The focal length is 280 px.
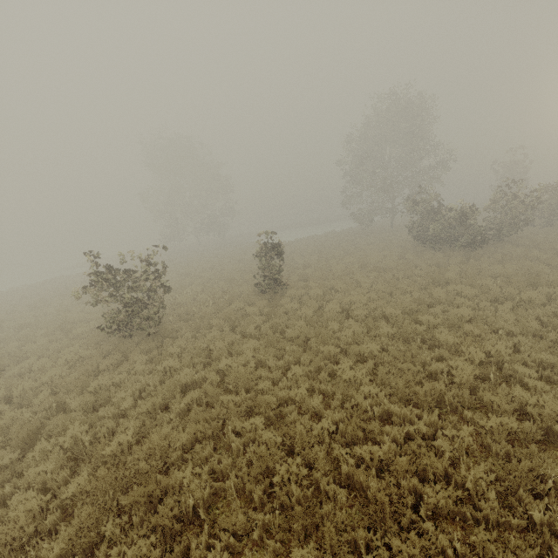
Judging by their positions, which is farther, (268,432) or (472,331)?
(472,331)

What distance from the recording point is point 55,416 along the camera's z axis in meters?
7.31

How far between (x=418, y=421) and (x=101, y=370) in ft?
32.6

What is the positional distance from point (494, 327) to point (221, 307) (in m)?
11.1

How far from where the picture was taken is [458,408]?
5.93 meters

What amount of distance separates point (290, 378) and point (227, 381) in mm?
1722

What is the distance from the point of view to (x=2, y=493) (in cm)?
533

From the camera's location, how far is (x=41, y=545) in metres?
4.28

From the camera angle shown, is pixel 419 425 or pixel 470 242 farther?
pixel 470 242

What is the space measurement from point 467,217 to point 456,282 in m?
7.99

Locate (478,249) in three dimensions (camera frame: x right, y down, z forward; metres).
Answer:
(12.82, -1.88, 17.95)

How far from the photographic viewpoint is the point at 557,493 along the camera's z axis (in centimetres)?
425

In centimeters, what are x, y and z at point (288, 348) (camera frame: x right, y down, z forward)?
(30, 226, 909)

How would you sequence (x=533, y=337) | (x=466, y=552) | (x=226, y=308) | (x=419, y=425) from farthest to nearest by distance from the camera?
(x=226, y=308), (x=533, y=337), (x=419, y=425), (x=466, y=552)

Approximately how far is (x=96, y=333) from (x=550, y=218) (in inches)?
1215

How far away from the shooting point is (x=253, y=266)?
79.5 feet

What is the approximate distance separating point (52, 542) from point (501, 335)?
11.3m

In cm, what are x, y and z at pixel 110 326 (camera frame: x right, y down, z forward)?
(-635, 179, 1050)

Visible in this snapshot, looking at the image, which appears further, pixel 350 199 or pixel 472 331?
pixel 350 199

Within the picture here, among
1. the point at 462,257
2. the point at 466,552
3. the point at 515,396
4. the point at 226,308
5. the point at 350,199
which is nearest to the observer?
the point at 466,552

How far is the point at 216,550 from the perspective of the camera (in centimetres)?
396

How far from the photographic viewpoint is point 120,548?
4203 mm
